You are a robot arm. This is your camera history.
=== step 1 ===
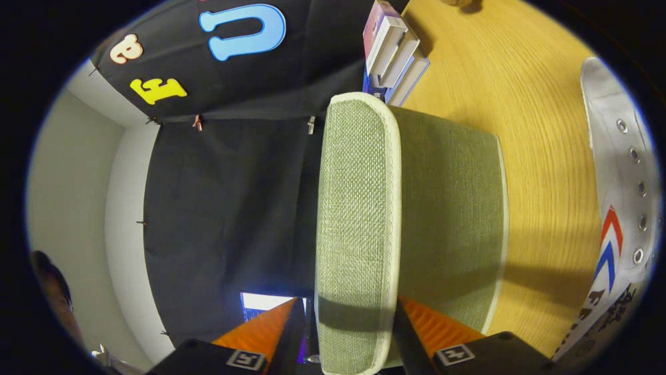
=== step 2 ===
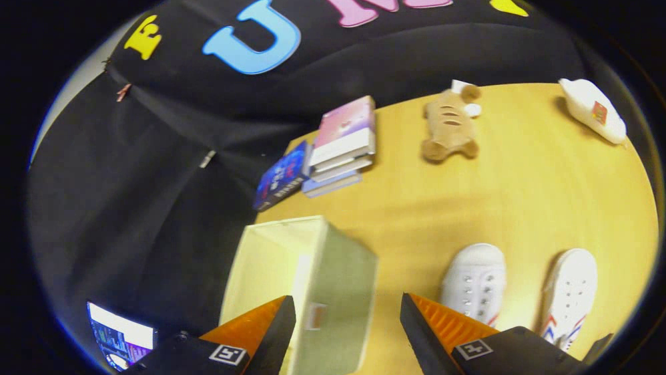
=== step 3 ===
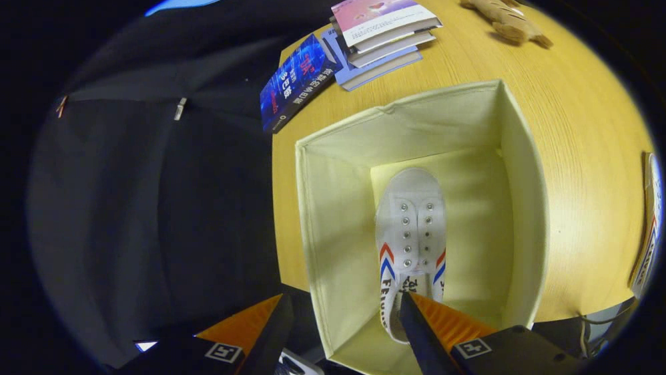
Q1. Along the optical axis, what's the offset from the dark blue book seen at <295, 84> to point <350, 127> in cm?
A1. -24.4

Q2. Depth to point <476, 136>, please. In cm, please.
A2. 20.6

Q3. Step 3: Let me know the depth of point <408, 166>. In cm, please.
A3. 31.0

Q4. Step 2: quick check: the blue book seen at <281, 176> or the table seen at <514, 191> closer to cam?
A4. table

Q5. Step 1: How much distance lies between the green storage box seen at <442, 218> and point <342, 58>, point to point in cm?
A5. 94.0

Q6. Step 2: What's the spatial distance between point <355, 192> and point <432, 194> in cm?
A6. 18.6

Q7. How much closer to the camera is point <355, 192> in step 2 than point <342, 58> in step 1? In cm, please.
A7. 29.1

